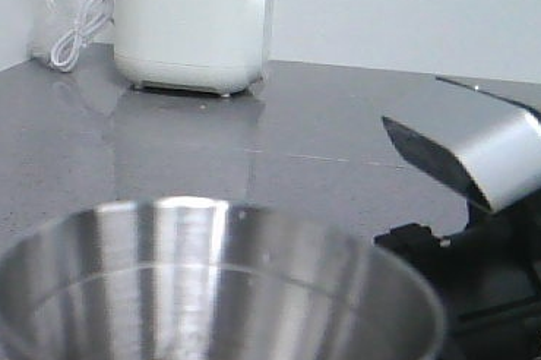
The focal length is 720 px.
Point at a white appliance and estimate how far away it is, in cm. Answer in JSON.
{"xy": [196, 27], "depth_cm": 91.5}
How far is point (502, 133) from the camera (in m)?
0.21
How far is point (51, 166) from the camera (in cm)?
66.7
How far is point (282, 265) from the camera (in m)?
0.11
